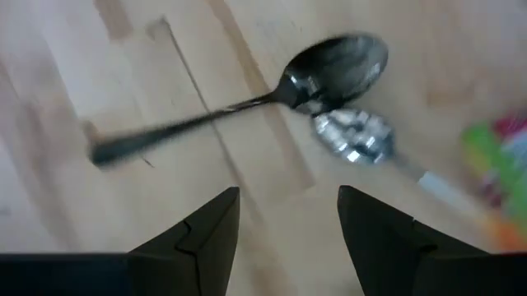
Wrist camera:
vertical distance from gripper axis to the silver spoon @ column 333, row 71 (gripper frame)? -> Up by 46 mm
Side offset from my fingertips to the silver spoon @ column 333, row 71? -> Right by 29 mm
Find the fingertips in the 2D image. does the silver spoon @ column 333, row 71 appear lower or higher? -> Higher
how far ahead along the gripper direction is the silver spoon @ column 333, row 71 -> 66 mm
